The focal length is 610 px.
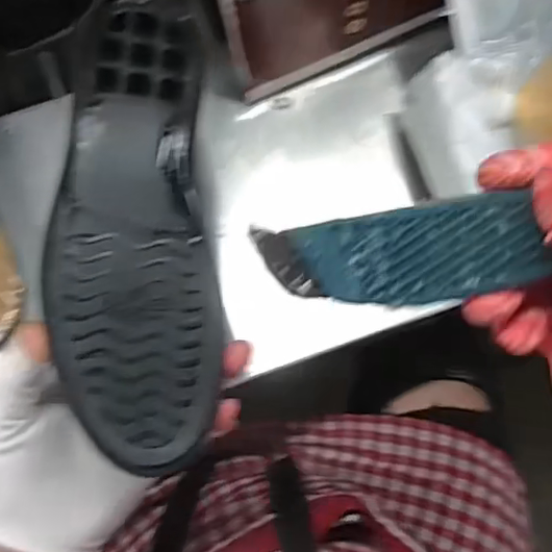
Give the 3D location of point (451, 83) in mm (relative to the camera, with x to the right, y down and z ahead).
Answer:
(107, -118, 384)

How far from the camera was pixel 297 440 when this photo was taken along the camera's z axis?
20.89 inches

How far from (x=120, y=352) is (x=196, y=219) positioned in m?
0.074

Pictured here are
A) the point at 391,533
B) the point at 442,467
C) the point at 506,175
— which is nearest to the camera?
the point at 506,175

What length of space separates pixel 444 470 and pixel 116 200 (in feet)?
1.173

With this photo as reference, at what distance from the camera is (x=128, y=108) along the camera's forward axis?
11.50 inches

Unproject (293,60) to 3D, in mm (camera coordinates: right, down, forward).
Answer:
(11, -148, 425)

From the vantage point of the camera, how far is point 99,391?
10.72 inches

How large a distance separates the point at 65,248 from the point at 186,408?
0.092 meters

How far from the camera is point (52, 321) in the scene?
26.9 cm

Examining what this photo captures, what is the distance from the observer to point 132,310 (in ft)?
0.929

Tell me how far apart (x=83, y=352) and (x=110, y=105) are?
0.117m

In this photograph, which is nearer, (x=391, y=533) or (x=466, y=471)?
(x=391, y=533)

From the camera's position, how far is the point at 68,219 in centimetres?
27.9

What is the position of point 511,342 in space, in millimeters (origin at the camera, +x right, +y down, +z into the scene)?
(84, 24, 225)

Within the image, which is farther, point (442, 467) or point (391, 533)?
point (442, 467)

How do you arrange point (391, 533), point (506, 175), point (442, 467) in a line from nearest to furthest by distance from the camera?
point (506, 175), point (391, 533), point (442, 467)

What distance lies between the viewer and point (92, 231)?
0.283m

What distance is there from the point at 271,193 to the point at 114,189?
0.342 meters

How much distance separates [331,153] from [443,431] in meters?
0.287

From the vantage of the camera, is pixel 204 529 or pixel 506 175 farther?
pixel 204 529

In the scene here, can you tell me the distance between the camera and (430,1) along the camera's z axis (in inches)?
16.42

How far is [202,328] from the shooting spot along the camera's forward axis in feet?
0.967
